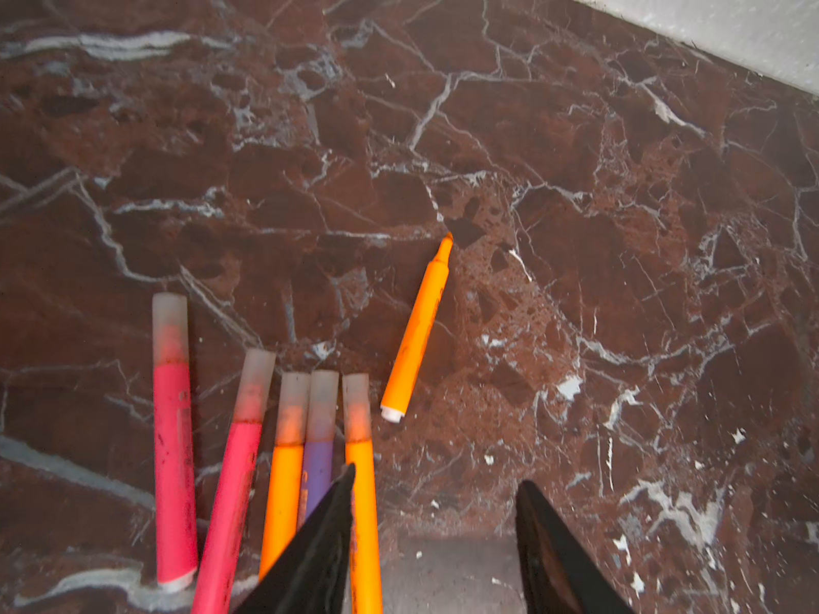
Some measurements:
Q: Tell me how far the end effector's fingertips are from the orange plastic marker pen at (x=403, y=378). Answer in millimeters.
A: 112 millimeters from the fingertips.
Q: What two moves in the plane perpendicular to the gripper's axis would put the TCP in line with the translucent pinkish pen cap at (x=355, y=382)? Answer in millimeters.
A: You'd move 43 millimeters to the left and 39 millimeters down.
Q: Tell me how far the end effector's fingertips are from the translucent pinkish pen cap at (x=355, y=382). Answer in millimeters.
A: 114 millimeters from the fingertips.
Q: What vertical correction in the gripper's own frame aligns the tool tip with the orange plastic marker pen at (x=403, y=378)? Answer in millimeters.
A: In the gripper's own frame, the vertical correction needed to align with the orange plastic marker pen at (x=403, y=378) is 40 millimeters down.
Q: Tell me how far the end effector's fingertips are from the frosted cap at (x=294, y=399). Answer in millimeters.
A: 120 millimeters from the fingertips.
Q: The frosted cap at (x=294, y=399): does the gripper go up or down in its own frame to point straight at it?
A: In the gripper's frame, pointing straight at the frosted cap at (x=294, y=399) requires the gripper to move down.
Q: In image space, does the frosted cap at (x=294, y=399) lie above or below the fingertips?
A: The frosted cap at (x=294, y=399) appears above the fingertips in the image.
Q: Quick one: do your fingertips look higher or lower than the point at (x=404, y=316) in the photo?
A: In the photo, the fingertips appear lower than the point at (x=404, y=316).
